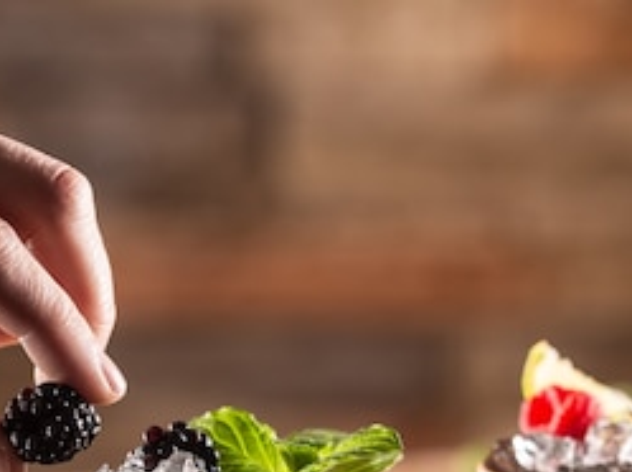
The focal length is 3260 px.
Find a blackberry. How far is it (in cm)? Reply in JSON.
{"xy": [49, 422], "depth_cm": 83.2}
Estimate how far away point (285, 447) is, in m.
0.846
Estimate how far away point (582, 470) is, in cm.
88.7
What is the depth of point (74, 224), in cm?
86.6
